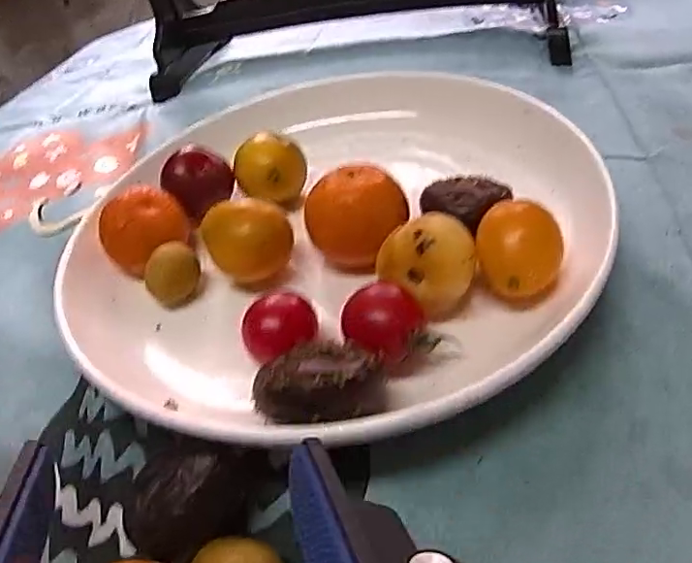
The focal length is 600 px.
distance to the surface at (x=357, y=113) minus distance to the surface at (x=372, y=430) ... 0.185 m
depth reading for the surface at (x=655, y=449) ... 0.174 m
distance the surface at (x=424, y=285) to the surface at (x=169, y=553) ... 0.126 m
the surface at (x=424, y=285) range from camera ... 0.217 m
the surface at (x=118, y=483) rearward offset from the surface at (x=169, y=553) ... 0.038 m
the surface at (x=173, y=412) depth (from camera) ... 0.179 m
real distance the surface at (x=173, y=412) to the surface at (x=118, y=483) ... 0.047 m
